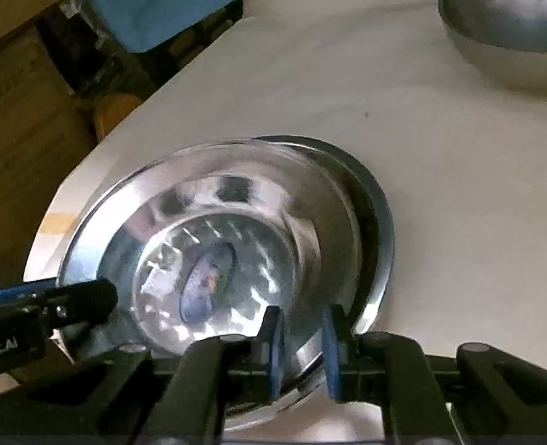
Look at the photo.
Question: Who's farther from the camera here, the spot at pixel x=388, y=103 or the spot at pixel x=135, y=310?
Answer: the spot at pixel x=388, y=103

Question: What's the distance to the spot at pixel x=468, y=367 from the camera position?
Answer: 3.0 inches

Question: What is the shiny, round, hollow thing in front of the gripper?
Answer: It's a metal bowl.

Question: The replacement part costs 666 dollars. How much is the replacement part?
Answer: 666 dollars

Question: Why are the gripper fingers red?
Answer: The gripper fingers aren't red; they're black.

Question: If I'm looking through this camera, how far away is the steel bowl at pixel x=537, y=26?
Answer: 9.7 inches

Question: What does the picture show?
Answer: A black gripper is at a shiny metal bowl that sits tilted in another one on a pale surface, with part of another metal container at the top right.

